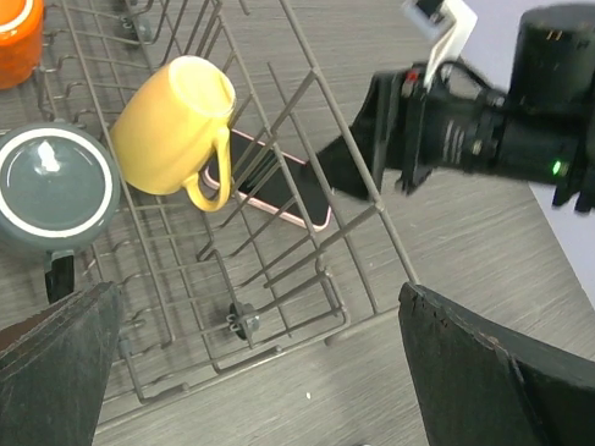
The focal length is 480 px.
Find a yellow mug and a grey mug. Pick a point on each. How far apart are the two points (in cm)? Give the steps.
Yellow mug: pixel (169, 131), depth ≈ 35.7 cm
Grey mug: pixel (50, 180), depth ≈ 30.2 cm
Difference in the image plane ≈ 7.6 cm
Depth difference = 35.7 - 30.2 = 5.5 cm
Straight-line distance = √(difference in the image plane² + depth difference²) = √(7.6² + 5.5²) = 9.4 cm
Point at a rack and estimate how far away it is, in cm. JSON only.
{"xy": [229, 290], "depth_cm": 45.2}
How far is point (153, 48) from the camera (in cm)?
53.3
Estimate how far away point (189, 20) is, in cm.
57.5
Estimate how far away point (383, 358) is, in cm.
52.1
